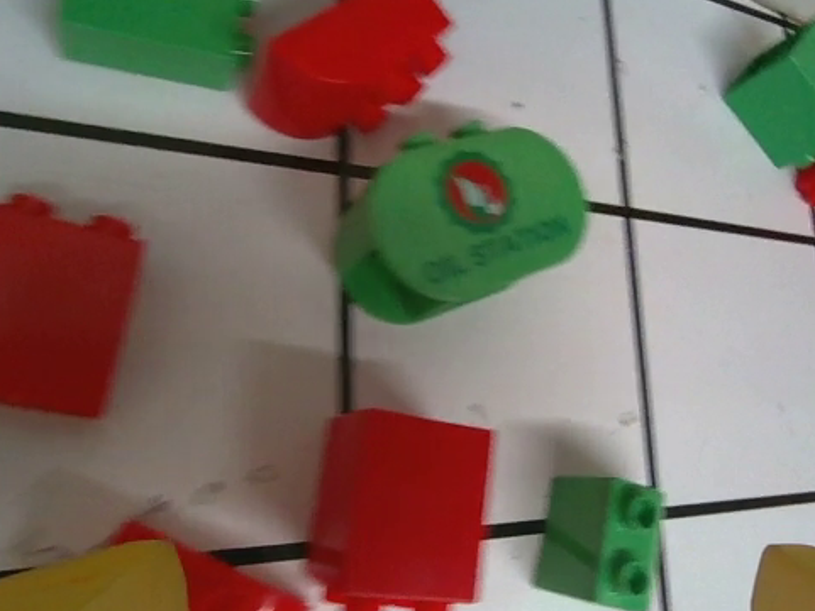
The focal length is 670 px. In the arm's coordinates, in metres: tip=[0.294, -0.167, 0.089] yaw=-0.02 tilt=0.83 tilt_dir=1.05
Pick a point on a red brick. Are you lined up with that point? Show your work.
Red brick: at (400, 510)
Where the gripper would land, going straight down: (356, 551)
Error right in the image ≈ 0.010 m
Error up in the image ≈ 0.008 m
Image right, in the arm's axes = (cos(yaw), sin(yaw)) = (cos(-0.02), sin(-0.02)) = (1.000, -0.020)
Image up, in the arm's axes = (-sin(yaw), cos(yaw)) = (0.020, 1.000)
Move = error right × image right + error up × image up = 0.010 × (1.000, -0.020) + 0.008 × (0.020, 1.000) = (0.010, 0.008) m
Goal = tip + move = (0.294, -0.167) + (0.010, 0.008) = (0.304, -0.159) m
Length of the move = √(0.010² + 0.008²) = 0.013 m
Lined up (within 0.02 m)? 0.013 < 0.02, so yes
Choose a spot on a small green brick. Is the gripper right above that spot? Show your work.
Small green brick: at (600, 537)
Where the gripper would land, going straight down: (356, 551)
Error right in the image ≈ 0.065 m
Error up in the image ≈ 0.001 m
Image right, in the arm's axes = (cos(yaw), sin(yaw)) = (cos(-0.02), sin(-0.02)) = (1.000, -0.020)
Image up, in the arm's axes = (-sin(yaw), cos(yaw)) = (0.020, 1.000)
Move = error right × image right + error up × image up = 0.065 × (1.000, -0.020) + 0.001 × (0.020, 1.000) = (0.065, 0.000) m
Goal = tip + move = (0.294, -0.167) + (0.065, 0.000) = (0.359, -0.167) m
Length of the move = √(0.065² + 0.000²) = 0.065 m
Lined up (within 0.02 m)? 0.065 ≥ 0.02, so no
